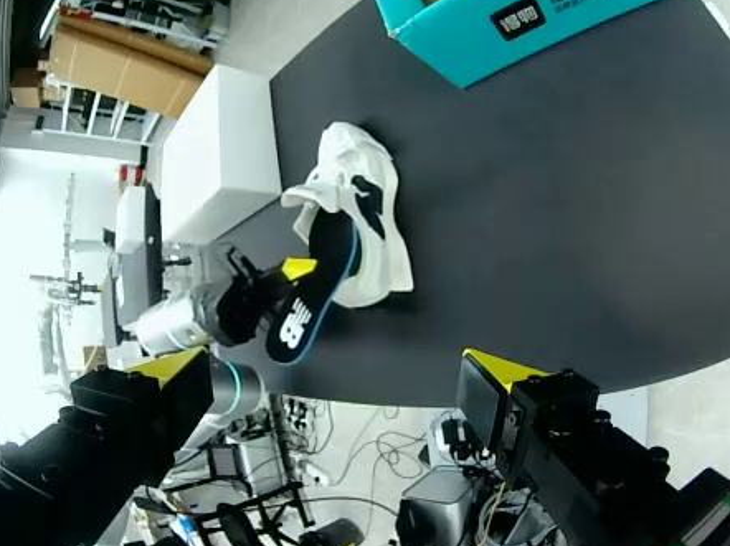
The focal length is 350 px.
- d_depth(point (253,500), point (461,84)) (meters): 1.26
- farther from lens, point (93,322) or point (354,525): point (93,322)
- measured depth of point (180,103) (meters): 3.01
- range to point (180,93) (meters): 2.85
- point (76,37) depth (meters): 1.73
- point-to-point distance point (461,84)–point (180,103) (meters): 3.66
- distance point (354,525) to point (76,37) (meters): 4.26
